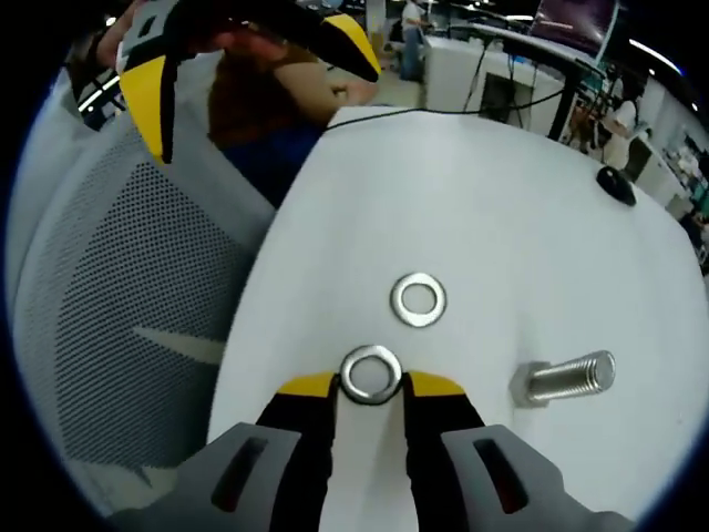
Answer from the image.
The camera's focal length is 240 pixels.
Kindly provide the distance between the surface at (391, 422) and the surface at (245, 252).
0.182 m

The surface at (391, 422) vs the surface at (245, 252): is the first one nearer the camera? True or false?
True

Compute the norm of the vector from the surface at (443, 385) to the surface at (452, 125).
0.314 m

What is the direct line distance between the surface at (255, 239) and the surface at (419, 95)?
2.977 m

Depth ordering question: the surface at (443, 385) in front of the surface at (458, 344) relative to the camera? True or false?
True

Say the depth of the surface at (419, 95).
2.189 m

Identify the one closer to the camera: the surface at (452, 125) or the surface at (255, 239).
The surface at (255, 239)

